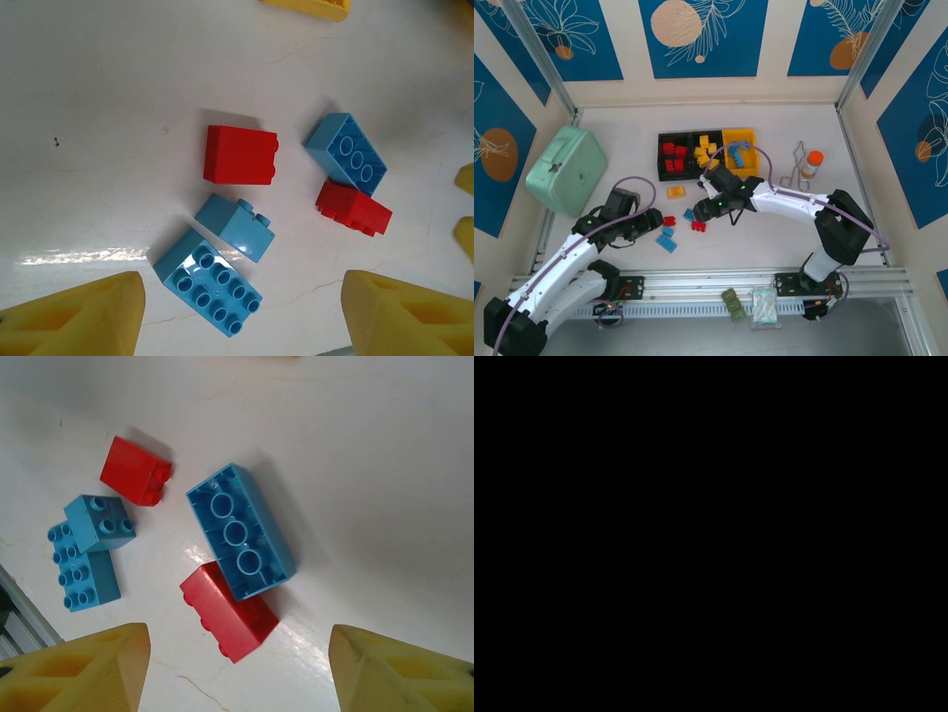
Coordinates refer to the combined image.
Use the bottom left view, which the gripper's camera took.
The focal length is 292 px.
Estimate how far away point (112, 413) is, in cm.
20.5
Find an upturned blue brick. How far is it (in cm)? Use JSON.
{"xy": [240, 531], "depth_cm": 14.9}
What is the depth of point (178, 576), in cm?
18.9
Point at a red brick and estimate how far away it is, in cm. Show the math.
Location: (229, 612)
Edge pixels: (197, 568), (258, 646)
Size in the image = √((258 − 197)² + (646 − 568)²) = 99 px
Actual size ≈ 4.8 cm
Depth = focal length × actual size / size in the image = 292 × 4.8 / 99 = 14.2 cm
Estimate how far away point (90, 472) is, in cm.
21.7
